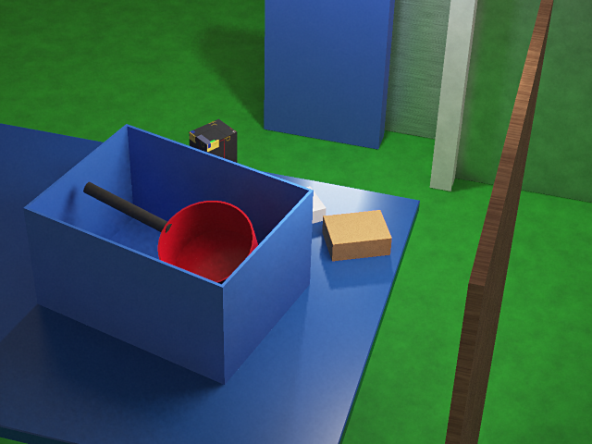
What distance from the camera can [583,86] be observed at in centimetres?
352.2

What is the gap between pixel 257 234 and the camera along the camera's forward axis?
2.256 meters

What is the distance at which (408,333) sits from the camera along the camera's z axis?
10.765ft

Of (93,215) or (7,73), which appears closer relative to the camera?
(93,215)

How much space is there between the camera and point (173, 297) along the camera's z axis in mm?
1999

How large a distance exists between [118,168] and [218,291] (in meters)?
0.471

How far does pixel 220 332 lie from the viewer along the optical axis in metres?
1.988

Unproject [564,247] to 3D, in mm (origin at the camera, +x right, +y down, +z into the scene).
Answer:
(792, 75, 3584)

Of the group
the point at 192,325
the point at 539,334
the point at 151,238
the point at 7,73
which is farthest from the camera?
the point at 7,73

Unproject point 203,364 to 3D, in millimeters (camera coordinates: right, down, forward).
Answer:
(-157, 242, 2059)

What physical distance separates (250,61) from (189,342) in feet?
8.059

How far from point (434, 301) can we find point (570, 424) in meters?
0.541

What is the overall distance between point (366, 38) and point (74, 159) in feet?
4.622

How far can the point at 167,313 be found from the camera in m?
2.030

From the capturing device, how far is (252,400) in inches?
80.06

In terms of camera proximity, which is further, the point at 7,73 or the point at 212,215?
the point at 7,73

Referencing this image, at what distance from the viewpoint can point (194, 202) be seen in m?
2.294
